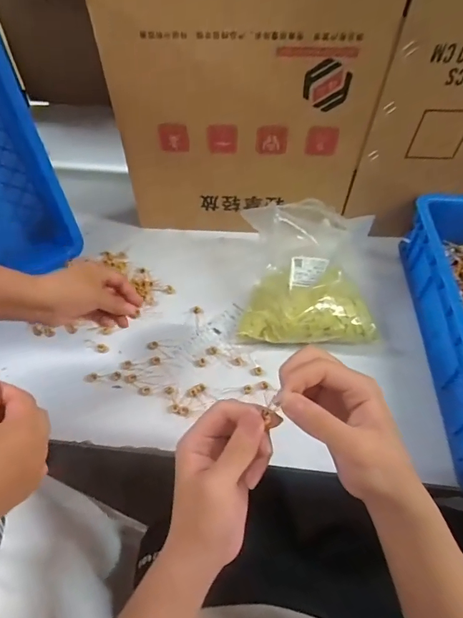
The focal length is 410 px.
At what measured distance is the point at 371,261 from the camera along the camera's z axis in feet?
2.108

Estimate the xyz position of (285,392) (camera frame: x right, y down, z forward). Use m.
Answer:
(0.039, 0.061, 0.294)

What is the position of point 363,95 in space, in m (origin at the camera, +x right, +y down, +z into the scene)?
(0.162, -0.261, 0.512)

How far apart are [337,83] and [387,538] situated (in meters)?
0.486

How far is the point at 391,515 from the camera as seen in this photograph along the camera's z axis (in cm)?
30.7

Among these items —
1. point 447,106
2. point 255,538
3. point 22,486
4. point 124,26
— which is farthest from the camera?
point 255,538

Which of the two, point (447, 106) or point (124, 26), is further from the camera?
point (447, 106)

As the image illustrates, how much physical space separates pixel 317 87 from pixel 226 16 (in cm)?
13.3

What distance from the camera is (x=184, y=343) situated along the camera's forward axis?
574mm

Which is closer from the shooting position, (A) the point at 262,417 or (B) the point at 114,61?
(A) the point at 262,417

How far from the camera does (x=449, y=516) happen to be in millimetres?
663

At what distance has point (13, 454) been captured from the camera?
0.906ft

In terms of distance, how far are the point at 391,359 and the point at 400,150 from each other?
28.7 centimetres

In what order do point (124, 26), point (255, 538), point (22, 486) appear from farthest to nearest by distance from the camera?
point (255, 538) > point (124, 26) > point (22, 486)

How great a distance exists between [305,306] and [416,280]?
0.197 m

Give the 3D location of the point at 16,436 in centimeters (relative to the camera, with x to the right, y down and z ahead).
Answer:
(-15.3, 9.1, 28.1)

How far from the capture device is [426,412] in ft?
1.643

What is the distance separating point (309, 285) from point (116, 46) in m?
0.369

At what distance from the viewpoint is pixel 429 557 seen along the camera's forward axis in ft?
1.028

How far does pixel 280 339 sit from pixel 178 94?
342mm

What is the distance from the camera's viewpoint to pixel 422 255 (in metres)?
0.602

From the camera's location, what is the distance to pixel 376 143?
1.846 feet

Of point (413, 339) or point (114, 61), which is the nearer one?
point (114, 61)
